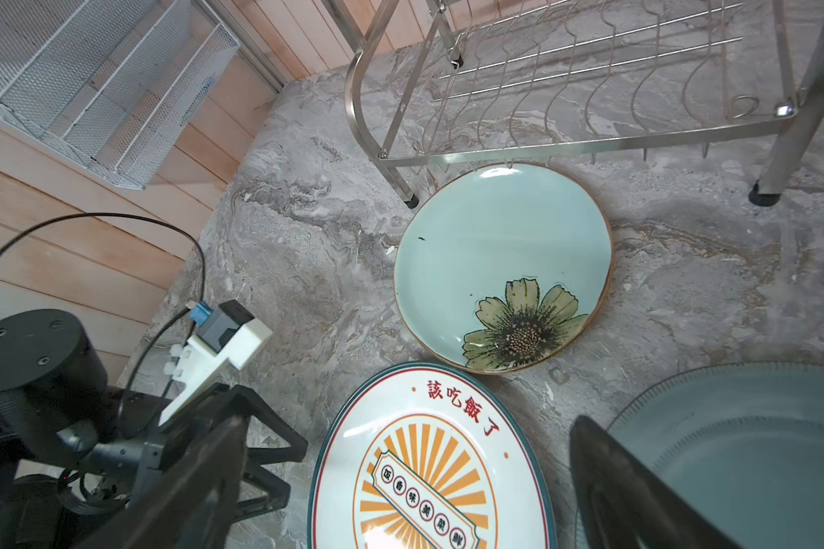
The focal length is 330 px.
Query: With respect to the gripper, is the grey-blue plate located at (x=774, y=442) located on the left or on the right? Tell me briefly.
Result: Right, I think.
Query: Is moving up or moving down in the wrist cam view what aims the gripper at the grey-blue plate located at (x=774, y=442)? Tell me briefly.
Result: Down in the wrist-cam view.
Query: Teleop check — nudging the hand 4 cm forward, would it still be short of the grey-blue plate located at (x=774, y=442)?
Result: yes
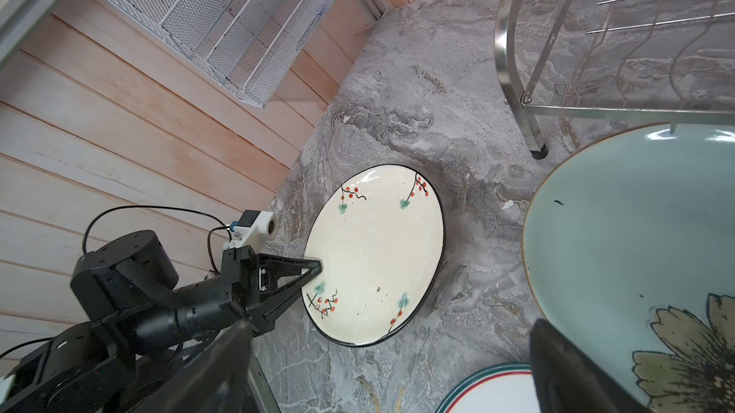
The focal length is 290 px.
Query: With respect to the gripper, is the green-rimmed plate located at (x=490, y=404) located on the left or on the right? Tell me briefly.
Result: Right, I think.
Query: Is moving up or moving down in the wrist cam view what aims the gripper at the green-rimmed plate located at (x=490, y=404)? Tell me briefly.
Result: Down in the wrist-cam view.
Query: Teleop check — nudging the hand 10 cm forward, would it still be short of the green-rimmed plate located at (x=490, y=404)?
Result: no
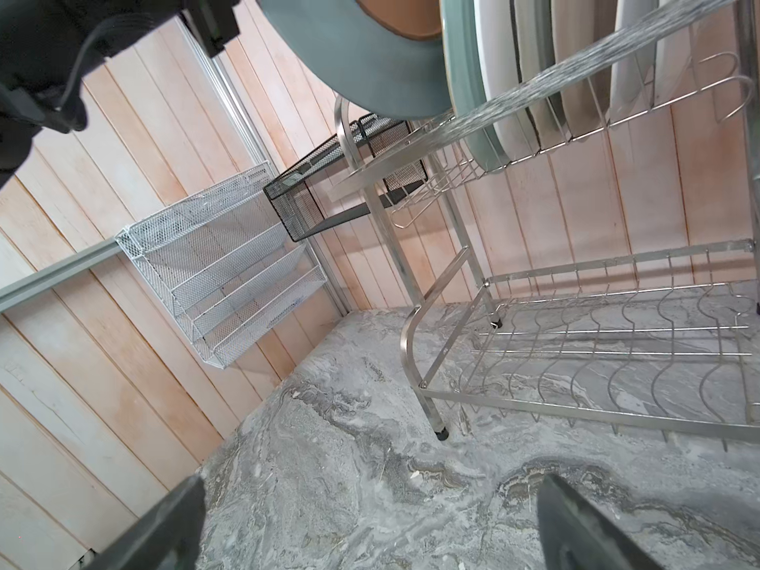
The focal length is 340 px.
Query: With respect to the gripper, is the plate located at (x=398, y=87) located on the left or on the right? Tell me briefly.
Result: Right, I think.
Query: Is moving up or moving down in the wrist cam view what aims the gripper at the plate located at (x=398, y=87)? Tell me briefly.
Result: Up in the wrist-cam view.
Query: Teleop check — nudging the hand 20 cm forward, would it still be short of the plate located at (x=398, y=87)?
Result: yes
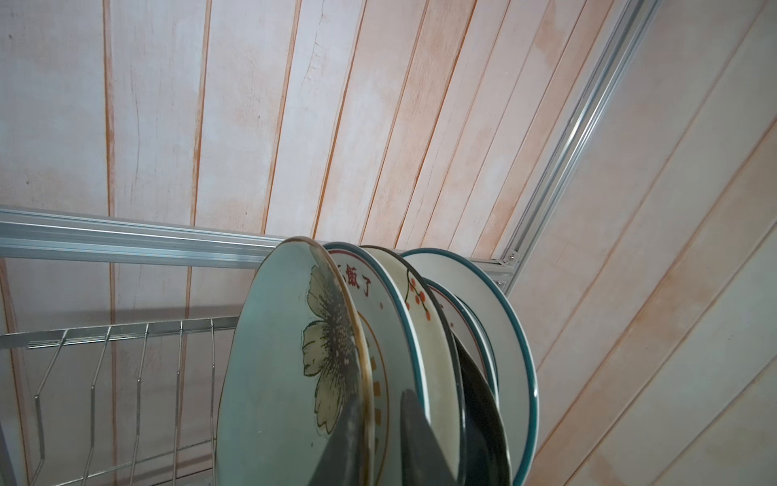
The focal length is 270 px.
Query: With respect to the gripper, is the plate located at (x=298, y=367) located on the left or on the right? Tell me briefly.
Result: Left, I think.
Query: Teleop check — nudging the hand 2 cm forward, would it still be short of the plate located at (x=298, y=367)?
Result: yes
